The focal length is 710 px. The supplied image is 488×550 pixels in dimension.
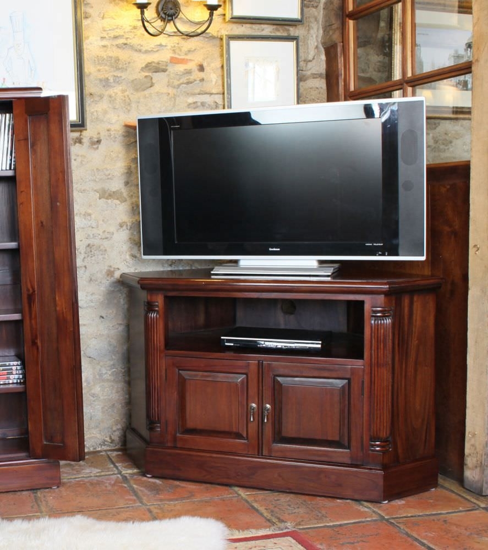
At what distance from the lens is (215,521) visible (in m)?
2.48

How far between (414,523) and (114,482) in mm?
1226

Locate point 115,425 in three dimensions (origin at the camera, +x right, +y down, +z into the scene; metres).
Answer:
(-0.62, 0.72, 3.40)

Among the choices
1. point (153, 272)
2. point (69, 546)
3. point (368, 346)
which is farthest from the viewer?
point (153, 272)

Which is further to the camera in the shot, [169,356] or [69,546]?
[169,356]

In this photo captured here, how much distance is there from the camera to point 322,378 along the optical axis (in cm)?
275

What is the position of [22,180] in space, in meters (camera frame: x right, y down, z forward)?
(-0.87, -0.37, 2.77)

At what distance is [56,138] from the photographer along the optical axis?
108 inches

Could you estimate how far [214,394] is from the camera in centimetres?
289

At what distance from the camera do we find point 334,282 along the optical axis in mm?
2654

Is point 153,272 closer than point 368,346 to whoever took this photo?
No

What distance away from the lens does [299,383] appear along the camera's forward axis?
2.78m

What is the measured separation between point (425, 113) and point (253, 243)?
2.83 feet

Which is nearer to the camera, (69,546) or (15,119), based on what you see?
(69,546)

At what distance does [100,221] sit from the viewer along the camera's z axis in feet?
10.9

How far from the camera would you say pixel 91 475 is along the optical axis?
119 inches

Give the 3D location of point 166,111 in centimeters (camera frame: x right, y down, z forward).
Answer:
(-37, -77, 335)

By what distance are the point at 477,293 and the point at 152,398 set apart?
1.37 m

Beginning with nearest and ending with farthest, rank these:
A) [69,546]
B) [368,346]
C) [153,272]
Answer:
1. [69,546]
2. [368,346]
3. [153,272]

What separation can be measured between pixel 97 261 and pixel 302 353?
43.9 inches

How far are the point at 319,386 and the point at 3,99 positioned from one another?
164 cm

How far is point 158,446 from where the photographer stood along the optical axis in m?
2.98

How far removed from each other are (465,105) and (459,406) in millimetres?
1197
